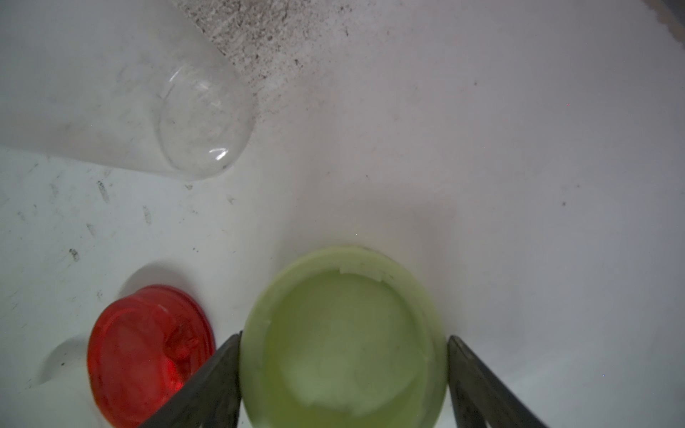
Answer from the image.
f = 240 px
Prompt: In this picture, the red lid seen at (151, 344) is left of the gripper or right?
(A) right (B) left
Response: B

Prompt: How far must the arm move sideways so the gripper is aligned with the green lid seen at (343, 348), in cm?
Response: 0.1 centimeters to the left

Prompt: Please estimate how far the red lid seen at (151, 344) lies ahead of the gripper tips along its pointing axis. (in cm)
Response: 1.2 centimeters

